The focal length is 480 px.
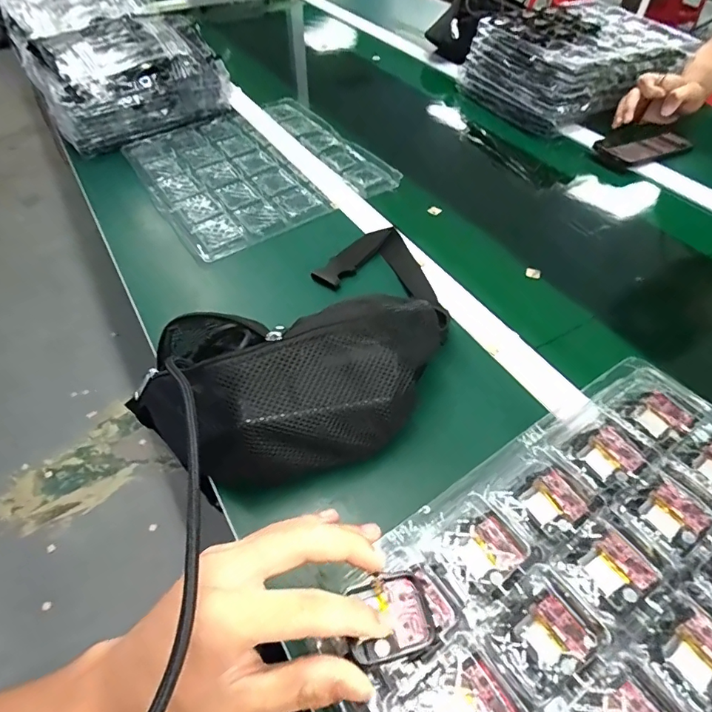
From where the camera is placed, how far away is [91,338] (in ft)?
4.67

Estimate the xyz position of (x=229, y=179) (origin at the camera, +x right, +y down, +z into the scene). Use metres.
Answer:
(-0.186, -0.259, 0.703)

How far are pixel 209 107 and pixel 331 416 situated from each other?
2.225ft

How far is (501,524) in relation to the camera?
0.952 ft

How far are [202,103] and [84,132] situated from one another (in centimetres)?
19.0

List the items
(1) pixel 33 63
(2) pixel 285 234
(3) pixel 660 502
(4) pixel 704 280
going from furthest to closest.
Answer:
1. (4) pixel 704 280
2. (1) pixel 33 63
3. (2) pixel 285 234
4. (3) pixel 660 502

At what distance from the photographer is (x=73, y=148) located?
2.511 ft

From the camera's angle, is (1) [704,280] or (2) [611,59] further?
(1) [704,280]

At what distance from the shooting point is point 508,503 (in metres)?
0.29

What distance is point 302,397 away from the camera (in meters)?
0.38

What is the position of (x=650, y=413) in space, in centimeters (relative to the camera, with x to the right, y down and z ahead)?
(20.7, 4.0, 33.8)

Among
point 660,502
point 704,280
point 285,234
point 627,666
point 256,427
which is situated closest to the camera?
point 627,666

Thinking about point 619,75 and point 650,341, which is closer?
point 619,75

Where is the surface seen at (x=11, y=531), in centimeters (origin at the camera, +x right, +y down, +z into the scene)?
(-78.7, 40.0, 109.6)

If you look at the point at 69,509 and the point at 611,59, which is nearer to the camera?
the point at 611,59

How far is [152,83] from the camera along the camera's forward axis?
73.7 centimetres

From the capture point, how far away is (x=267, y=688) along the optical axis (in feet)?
0.71

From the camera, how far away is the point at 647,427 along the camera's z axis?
0.33m

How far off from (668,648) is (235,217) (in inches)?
24.39

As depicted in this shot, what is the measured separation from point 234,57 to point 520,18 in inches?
58.57

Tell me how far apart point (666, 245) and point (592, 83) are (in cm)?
61.0

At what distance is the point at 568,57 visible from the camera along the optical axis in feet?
2.56

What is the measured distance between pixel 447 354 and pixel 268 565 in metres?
0.31
